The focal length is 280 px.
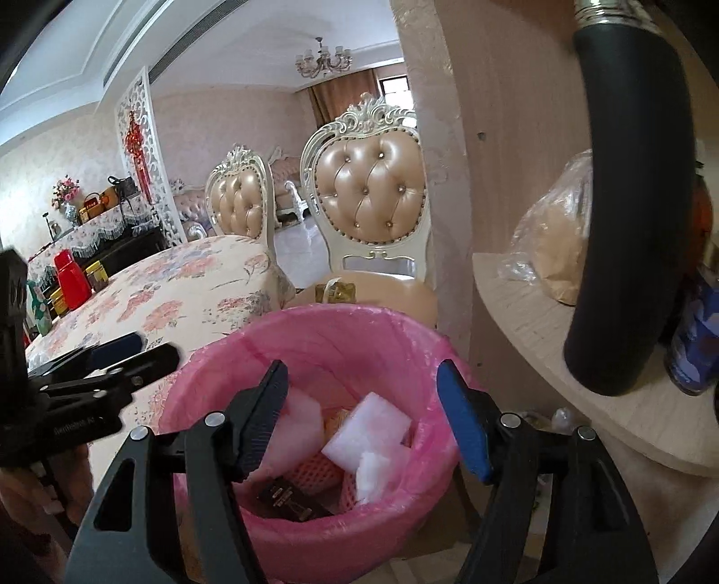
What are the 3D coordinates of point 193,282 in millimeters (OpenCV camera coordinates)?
(-353, -31, 502)

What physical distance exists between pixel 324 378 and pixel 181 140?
399.9 cm

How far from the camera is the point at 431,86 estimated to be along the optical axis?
235 millimetres

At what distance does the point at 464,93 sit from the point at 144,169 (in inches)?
119.88

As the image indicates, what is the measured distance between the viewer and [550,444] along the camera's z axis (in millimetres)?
62

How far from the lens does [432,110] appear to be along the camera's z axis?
25.4 centimetres

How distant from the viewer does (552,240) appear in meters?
0.186

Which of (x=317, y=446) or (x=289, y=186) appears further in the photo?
(x=289, y=186)

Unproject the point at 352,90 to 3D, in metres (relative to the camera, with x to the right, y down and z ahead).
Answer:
(-0.186, -3.982, 4.258)

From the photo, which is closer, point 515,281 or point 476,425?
point 476,425

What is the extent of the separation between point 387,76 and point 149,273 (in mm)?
5269

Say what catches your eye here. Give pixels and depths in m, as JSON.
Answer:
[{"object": "pink-lined bin", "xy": [314, 333], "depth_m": 0.291}]

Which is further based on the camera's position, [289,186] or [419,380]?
[289,186]

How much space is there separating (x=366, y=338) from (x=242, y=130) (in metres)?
4.678

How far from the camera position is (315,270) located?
2.517 m

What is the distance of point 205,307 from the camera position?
38.2 centimetres

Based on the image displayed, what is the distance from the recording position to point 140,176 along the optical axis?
1978 millimetres

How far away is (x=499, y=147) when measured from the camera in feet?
0.756
